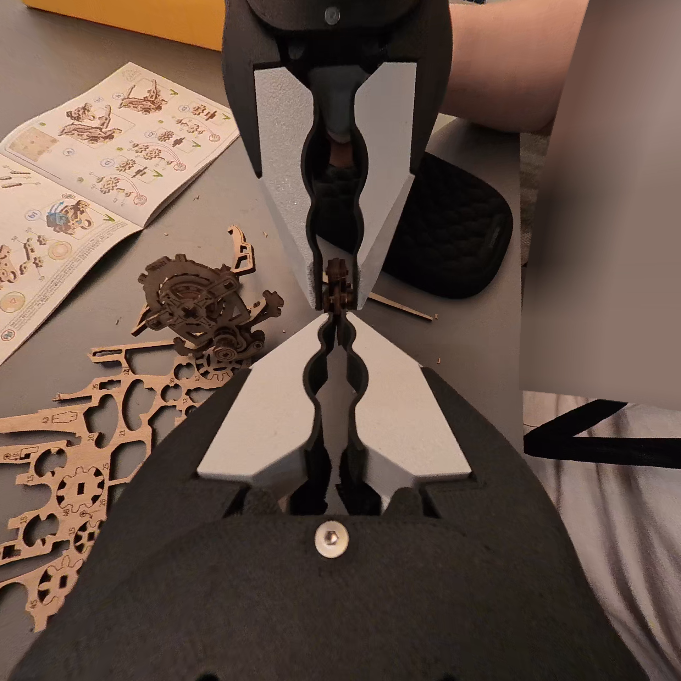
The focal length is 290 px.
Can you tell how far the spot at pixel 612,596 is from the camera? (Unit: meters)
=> 0.181 m
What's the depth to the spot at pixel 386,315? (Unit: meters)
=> 0.220 m
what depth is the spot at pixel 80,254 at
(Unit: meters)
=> 0.202 m
